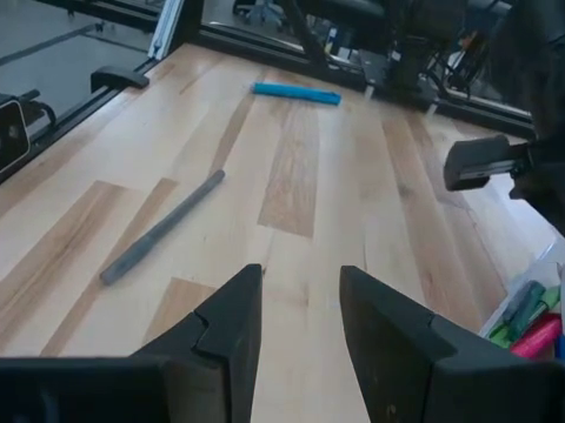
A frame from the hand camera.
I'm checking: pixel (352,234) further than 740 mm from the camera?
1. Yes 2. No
2
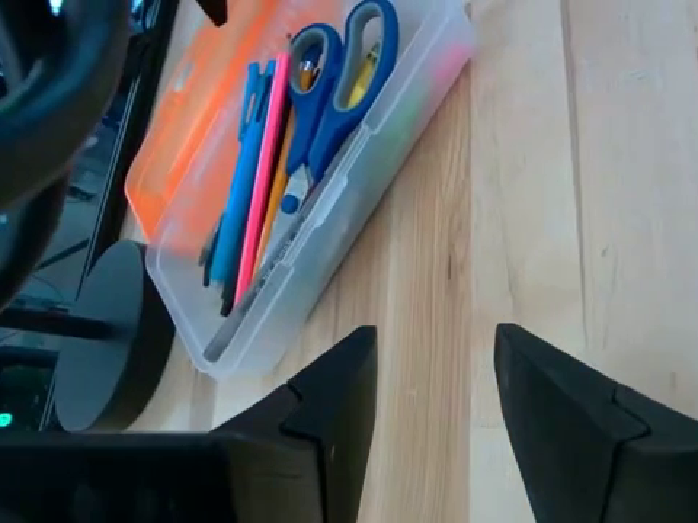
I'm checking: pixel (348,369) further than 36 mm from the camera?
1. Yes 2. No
1
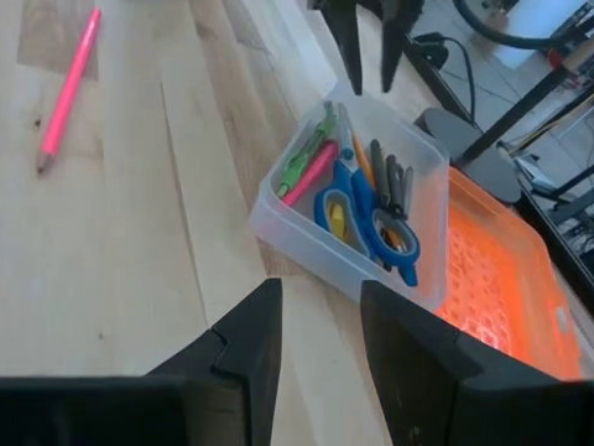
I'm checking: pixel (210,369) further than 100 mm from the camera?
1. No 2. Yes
1
